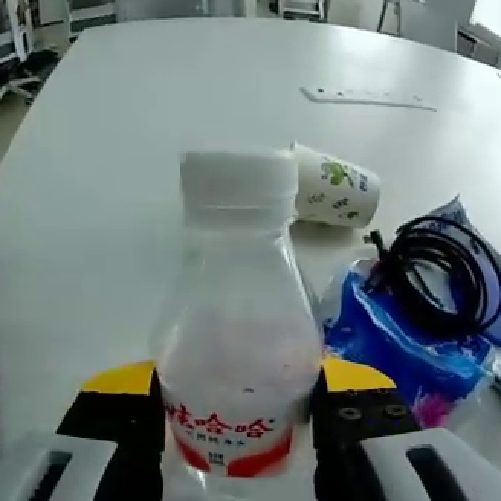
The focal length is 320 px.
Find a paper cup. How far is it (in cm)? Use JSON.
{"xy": [333, 188], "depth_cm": 25.0}
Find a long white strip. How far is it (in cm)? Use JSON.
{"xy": [367, 96], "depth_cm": 50.5}
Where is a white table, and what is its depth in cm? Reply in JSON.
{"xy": [199, 118], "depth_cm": 40.2}
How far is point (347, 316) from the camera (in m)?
0.208
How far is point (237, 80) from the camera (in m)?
0.497
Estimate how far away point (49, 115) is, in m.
0.398
